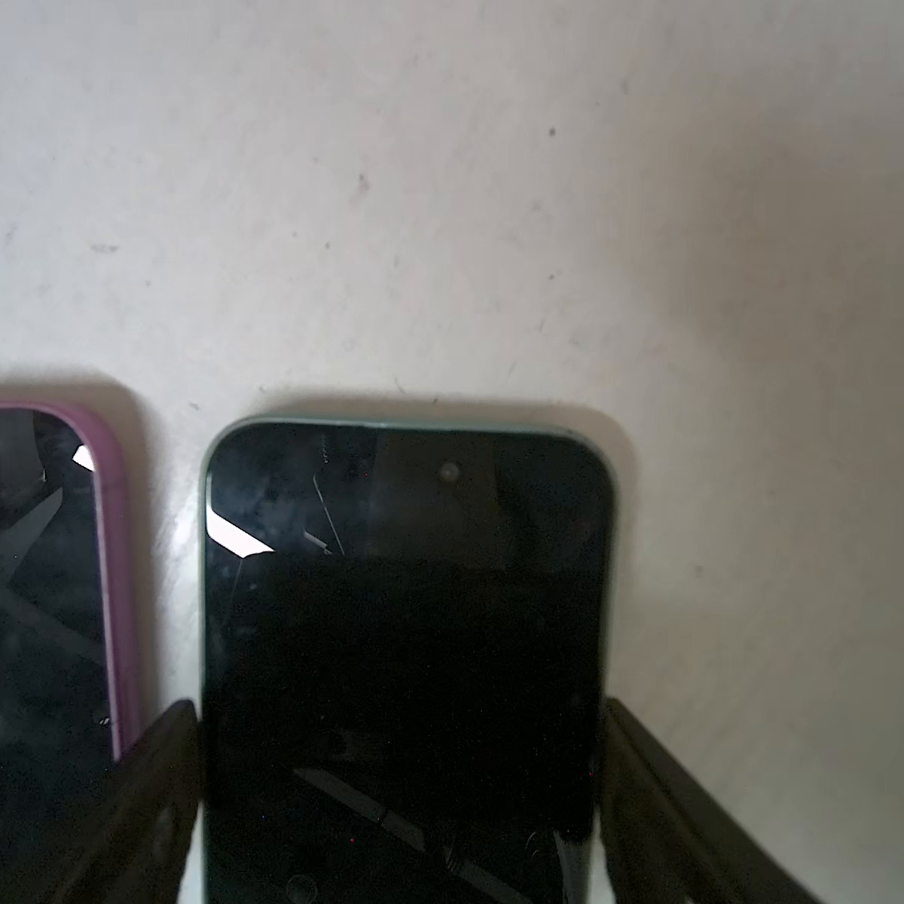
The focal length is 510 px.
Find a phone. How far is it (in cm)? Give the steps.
Location: (406, 551)
Edge pixels: (204, 661), (602, 662)
Apparent size = √((602 - 204)² + (662 - 661)²) = 398 px
Real size ≈ 7.1 cm
Distance from the camera = focal length × real size / apparent size = 510 × 7.1 / 398 = 9.1 cm
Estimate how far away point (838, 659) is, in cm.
9.6
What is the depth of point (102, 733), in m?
0.094
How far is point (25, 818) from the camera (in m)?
0.096
